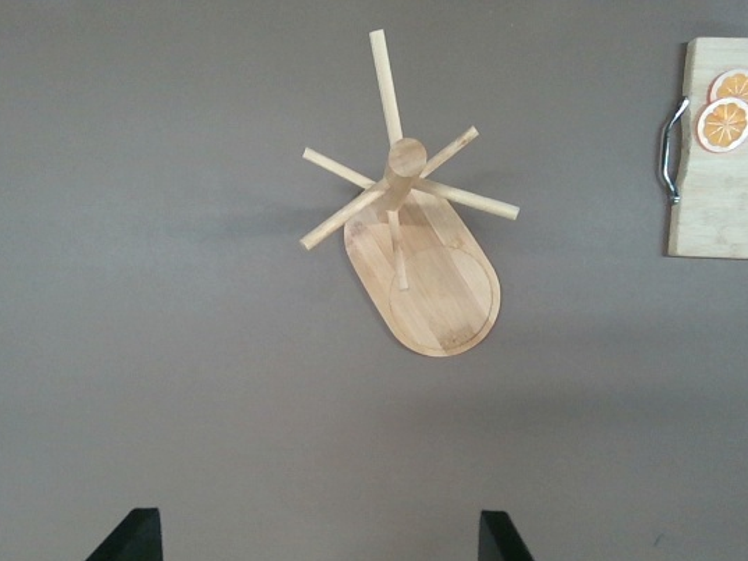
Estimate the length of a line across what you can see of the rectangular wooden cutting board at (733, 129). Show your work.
True span ≈ 23.7 cm
Edges: (731, 258), (735, 40)
Apparent span = √((735 − 731)² + (258 − 40)²) = 218 px
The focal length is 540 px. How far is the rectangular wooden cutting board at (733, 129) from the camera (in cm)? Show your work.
Depth = focal length × true span ÷ apparent span = 540 × 23.7 ÷ 218 = 58.7 cm
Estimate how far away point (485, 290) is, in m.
0.625
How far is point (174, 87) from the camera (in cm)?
60.9
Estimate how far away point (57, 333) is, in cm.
63.9
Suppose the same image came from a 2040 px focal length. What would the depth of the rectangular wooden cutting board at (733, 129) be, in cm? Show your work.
Depth = focal length × true span ÷ apparent span = 2040 × 23.7 ÷ 218 = 221.8 cm
